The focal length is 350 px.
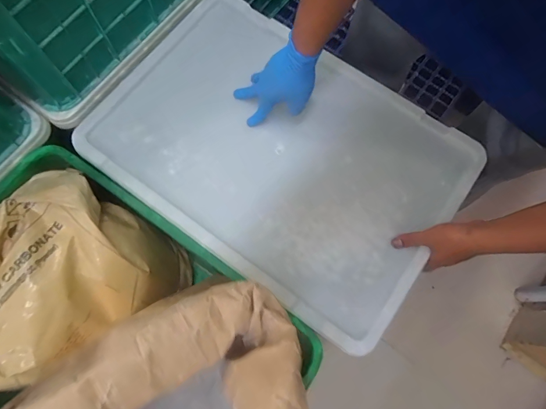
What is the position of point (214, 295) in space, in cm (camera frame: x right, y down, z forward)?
(-4.2, 6.6, 25.2)

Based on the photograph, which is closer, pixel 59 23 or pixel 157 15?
pixel 59 23

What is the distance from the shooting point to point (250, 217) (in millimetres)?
606

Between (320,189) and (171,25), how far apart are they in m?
0.438

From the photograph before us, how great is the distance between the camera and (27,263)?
1.680ft

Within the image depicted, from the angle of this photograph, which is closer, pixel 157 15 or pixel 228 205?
pixel 228 205

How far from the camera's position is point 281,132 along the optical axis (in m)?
0.643

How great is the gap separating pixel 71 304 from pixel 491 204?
1.071 m

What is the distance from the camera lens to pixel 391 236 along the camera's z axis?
1.946ft

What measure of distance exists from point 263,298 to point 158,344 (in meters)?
0.077

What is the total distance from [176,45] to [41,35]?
24.1 centimetres

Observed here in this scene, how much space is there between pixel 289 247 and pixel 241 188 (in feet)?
0.444

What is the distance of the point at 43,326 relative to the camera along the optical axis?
1.652 feet

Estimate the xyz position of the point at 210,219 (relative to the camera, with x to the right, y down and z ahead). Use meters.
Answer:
(-0.106, 0.026, 0.599)

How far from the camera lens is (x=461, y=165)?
610 mm

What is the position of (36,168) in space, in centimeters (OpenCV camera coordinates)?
(-43.3, -6.6, 64.1)

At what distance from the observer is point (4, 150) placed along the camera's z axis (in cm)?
59.7

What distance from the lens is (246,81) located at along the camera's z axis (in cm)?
67.5

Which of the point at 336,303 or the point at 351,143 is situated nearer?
the point at 336,303

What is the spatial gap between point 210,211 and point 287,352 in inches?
15.95

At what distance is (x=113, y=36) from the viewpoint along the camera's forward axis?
2.038 ft
